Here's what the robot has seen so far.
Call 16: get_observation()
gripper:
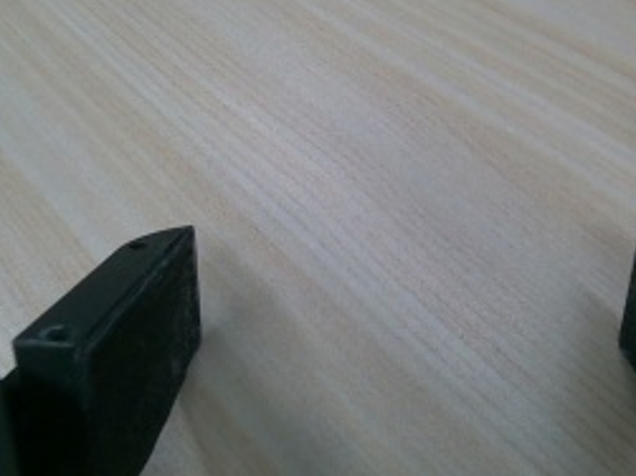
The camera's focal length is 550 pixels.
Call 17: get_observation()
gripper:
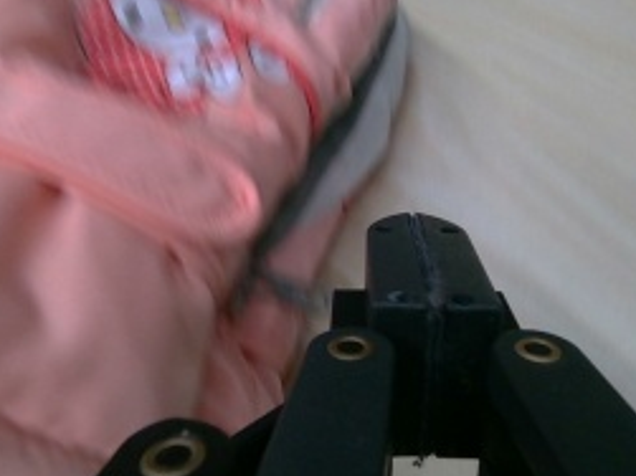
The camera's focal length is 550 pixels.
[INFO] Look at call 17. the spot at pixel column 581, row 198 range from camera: 0.17 meters
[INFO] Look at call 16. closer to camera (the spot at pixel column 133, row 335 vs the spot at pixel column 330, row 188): the spot at pixel column 133, row 335
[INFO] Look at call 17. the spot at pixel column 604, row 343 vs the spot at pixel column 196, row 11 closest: the spot at pixel column 604, row 343
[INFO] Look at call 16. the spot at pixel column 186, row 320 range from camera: 0.08 meters
